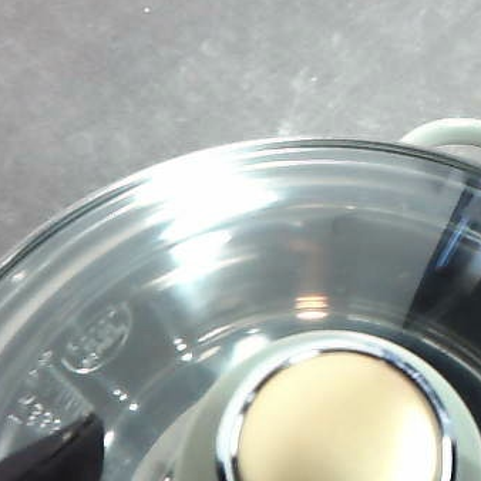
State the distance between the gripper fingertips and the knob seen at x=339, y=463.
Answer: 0.012 m.
